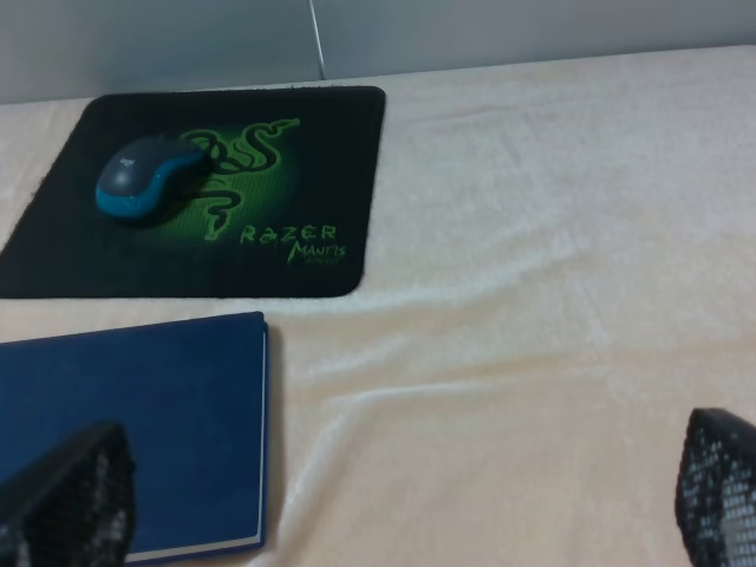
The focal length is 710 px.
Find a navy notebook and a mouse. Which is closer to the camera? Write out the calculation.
Navy notebook: at (184, 383), depth ≈ 43.2 cm
Mouse: at (137, 186), depth ≈ 54.7 cm
Depths: 43.2 < 54.7
Closer to the camera: navy notebook
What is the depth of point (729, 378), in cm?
41.6
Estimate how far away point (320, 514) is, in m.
0.383
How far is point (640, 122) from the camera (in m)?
0.593
